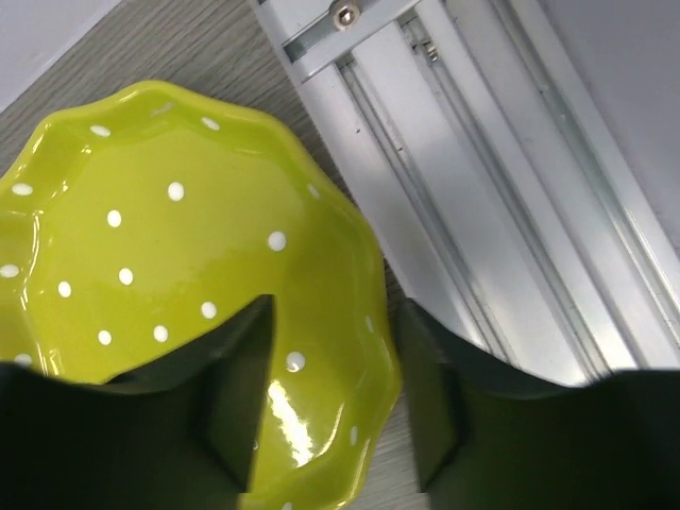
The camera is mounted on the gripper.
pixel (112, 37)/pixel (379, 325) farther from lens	Pixel (112, 37)
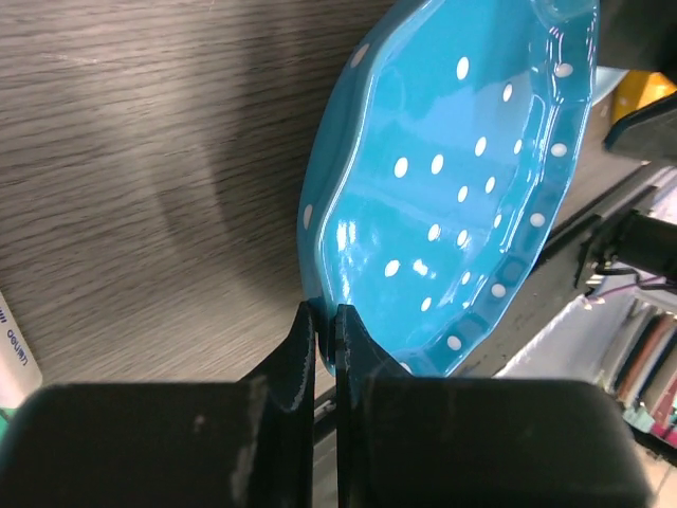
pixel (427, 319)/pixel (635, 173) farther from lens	Pixel (635, 173)
